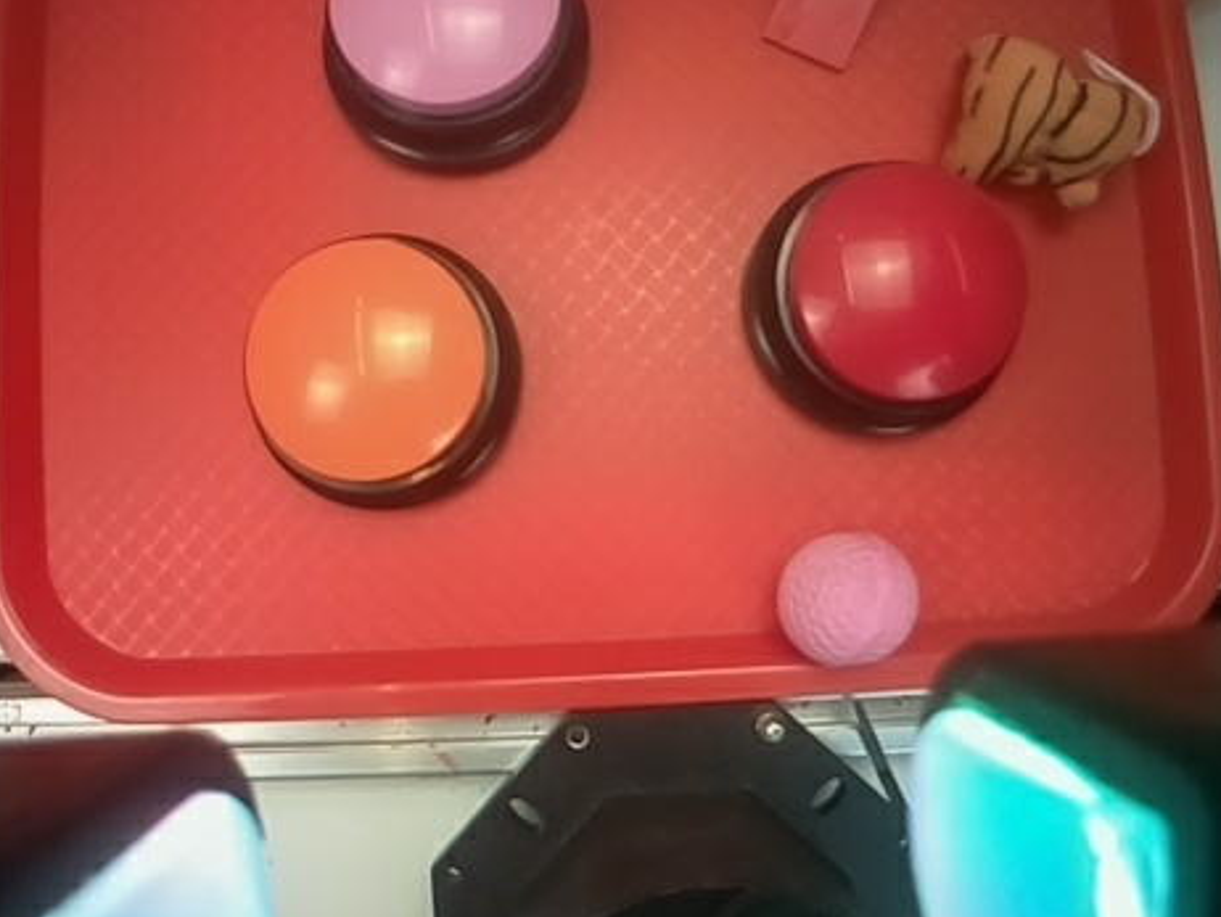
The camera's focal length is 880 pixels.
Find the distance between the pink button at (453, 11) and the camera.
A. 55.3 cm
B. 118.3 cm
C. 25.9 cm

C.

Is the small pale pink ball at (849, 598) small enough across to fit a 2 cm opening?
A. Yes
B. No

B.

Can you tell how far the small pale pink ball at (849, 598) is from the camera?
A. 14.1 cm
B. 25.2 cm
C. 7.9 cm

B.

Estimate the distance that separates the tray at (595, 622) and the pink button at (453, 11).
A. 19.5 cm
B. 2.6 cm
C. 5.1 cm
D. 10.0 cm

A.

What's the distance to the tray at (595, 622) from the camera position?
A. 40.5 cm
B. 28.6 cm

B.

